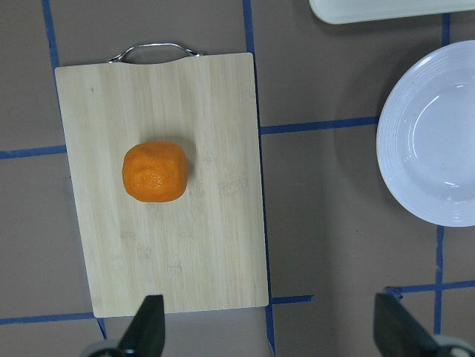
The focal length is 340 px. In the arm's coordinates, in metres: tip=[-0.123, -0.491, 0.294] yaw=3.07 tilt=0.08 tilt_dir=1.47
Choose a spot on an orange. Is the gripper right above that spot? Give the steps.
Orange: at (154, 169)
Going straight down, the gripper lands at: (249, 184)
Error right in the image ≈ -0.106 m
Error up in the image ≈ 0.030 m
Image right, in the arm's axes = (cos(yaw), sin(yaw)) = (cos(3.07), sin(3.07)) = (-0.997, 0.072)
Image up, in the arm's axes = (-sin(yaw), cos(yaw)) = (-0.072, -0.997)
Move = error right × image right + error up × image up = -0.106 × (-0.997, 0.072) + 0.030 × (-0.072, -0.997) = (0.104, -0.038) m
Goal = tip + move = (-0.123, -0.491) + (0.104, -0.038) = (-0.019, -0.529) m
Length of the move = √(0.104² + (-0.038)²) = 0.111 m
Lined up (within 0.02 m)? 0.111 ≥ 0.02, so no
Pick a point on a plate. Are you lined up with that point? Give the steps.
Plate: at (426, 128)
Going straight down, the gripper lands at: (249, 184)
Error right in the image ≈ 0.224 m
Error up in the image ≈ 0.068 m
Image right, in the arm's axes = (cos(yaw), sin(yaw)) = (cos(3.07), sin(3.07)) = (-0.997, 0.072)
Image up, in the arm's axes = (-sin(yaw), cos(yaw)) = (-0.072, -0.997)
Move = error right × image right + error up × image up = 0.224 × (-0.997, 0.072) + 0.068 × (-0.072, -0.997) = (-0.228, -0.052) m
Goal = tip + move = (-0.123, -0.491) + (-0.228, -0.052) = (-0.351, -0.543) m
Length of the move = √((-0.228)² + (-0.052)²) = 0.234 m
Lined up (within 0.02 m)? 0.234 ≥ 0.02, so no
